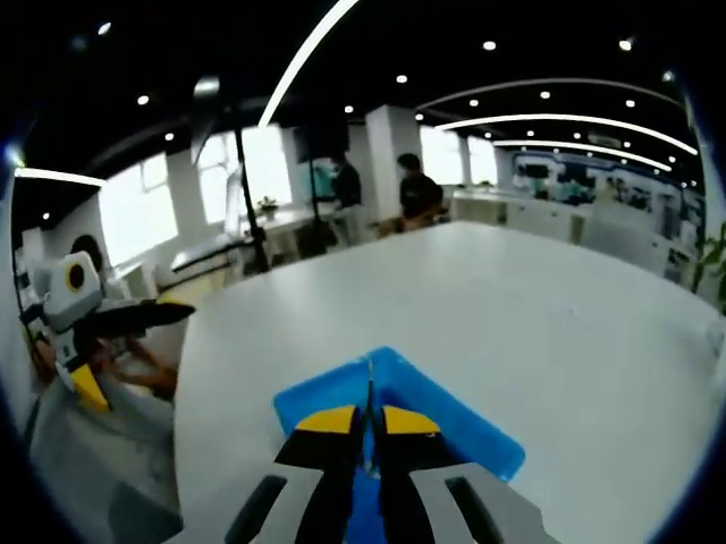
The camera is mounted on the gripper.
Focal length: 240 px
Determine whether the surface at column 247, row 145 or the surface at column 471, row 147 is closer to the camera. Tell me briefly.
Closer: the surface at column 247, row 145
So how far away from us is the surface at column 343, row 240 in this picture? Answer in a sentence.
The surface at column 343, row 240 sits about 7.6 feet away.
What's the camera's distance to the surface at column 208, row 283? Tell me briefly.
Estimated at 9.8 feet.
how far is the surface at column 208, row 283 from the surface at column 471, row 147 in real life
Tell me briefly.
Just about 20.1 feet.
